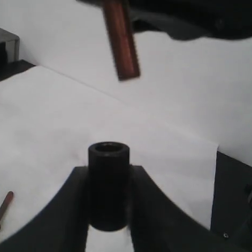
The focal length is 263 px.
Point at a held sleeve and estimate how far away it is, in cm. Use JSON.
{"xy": [109, 155], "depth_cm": 10.2}
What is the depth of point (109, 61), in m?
0.708
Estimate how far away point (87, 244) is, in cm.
38.9
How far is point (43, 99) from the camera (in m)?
0.664
